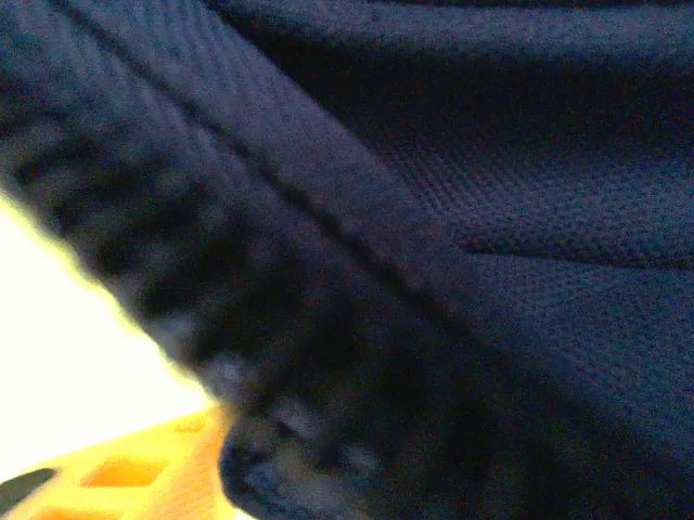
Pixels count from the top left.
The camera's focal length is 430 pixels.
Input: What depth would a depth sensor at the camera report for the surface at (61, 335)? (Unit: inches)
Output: Around 4.4 in.
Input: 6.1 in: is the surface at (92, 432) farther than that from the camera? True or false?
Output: False.
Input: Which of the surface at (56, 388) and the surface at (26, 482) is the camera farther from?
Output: The surface at (56, 388).
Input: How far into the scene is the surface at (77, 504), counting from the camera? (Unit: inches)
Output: Around 2.3 in.
